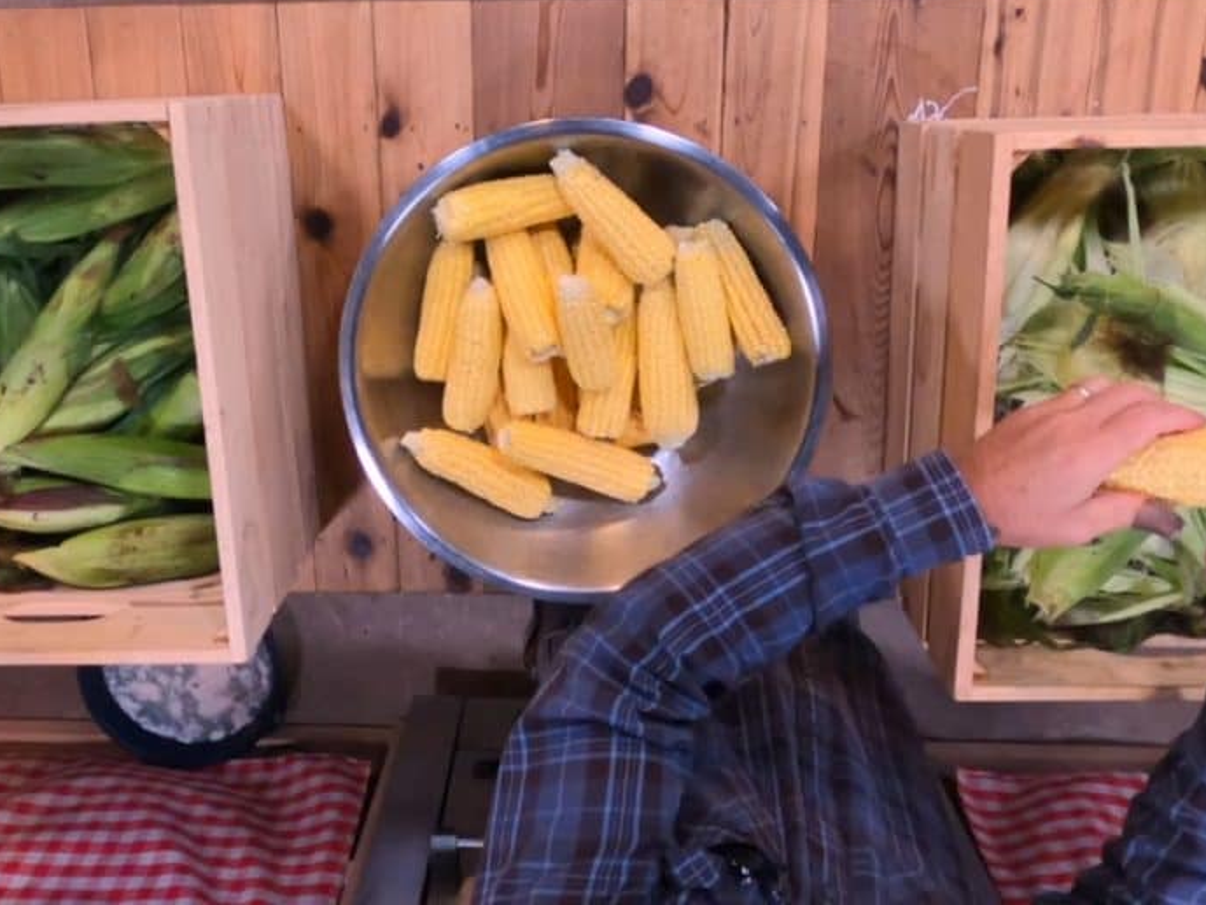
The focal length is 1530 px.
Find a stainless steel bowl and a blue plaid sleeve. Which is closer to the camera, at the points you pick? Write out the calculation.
Stainless steel bowl: at (695, 473), depth ~ 147.2 cm
Blue plaid sleeve: at (683, 667), depth ~ 114.5 cm
Comparison: 114.5 < 147.2
Closer: blue plaid sleeve
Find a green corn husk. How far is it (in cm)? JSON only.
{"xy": [39, 158], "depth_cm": 130.0}
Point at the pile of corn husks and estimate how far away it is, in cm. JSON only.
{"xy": [1194, 338], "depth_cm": 124.4}
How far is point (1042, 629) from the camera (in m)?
1.347
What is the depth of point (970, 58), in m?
1.489
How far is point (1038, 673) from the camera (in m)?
1.312
